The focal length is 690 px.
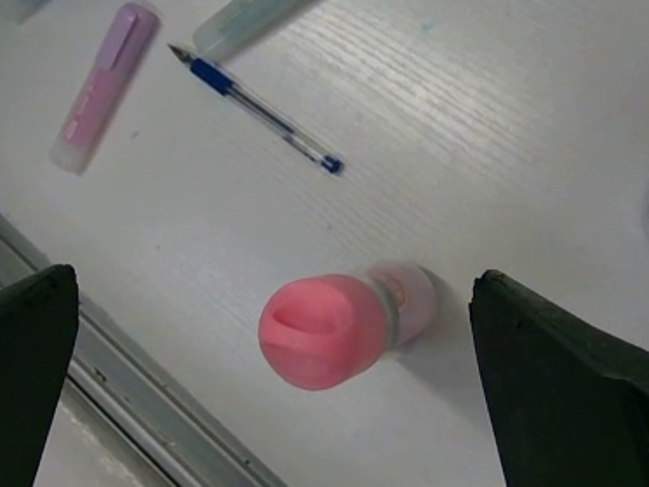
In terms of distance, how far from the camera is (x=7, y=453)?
0.115 metres

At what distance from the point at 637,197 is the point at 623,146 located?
2.5 centimetres

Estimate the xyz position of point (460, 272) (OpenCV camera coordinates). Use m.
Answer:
(0.069, 0.014, 0.356)

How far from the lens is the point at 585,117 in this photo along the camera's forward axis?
0.330 metres

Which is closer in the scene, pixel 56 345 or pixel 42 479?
pixel 56 345

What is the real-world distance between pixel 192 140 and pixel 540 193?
8.11 inches

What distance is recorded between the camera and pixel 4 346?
11.3cm

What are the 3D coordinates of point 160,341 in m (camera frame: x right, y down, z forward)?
(-0.103, 0.061, 0.429)

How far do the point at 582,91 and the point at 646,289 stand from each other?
0.098 meters

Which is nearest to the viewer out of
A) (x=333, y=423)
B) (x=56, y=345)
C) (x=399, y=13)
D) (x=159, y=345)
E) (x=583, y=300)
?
(x=56, y=345)

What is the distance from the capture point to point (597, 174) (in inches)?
12.95

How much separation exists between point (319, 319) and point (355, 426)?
0.153 m

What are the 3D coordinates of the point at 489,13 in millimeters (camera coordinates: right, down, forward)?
(85, -118, 345)

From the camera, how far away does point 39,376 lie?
0.420 feet

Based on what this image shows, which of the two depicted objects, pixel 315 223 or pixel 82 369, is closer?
pixel 315 223

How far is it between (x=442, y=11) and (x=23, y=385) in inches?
11.78

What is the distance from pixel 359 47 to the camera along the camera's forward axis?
0.372m

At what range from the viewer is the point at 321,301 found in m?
0.251

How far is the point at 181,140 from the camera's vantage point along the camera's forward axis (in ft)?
1.372

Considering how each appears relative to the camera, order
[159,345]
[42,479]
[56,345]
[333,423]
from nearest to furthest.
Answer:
[56,345]
[333,423]
[159,345]
[42,479]

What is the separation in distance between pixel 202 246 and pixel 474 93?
0.182 meters

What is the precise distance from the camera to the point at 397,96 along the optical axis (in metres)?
0.365

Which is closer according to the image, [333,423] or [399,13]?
[399,13]
